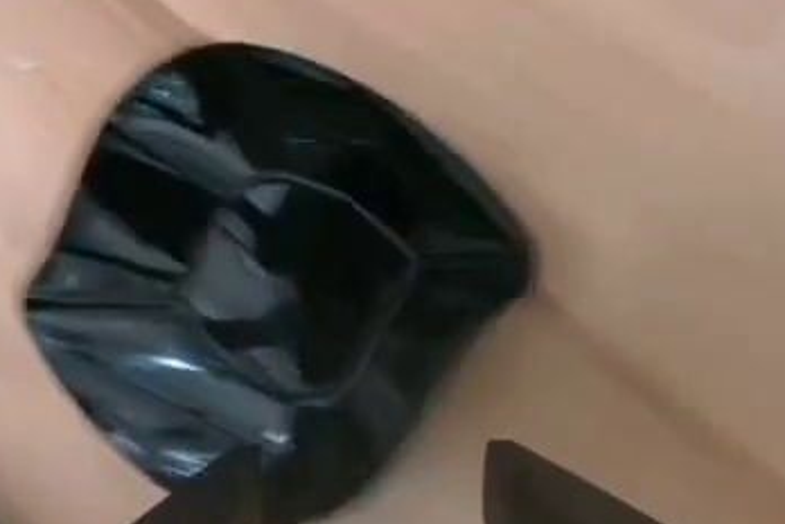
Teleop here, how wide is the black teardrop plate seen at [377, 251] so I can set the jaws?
~7.5 cm
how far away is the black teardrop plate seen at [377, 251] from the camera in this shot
~11.7 cm
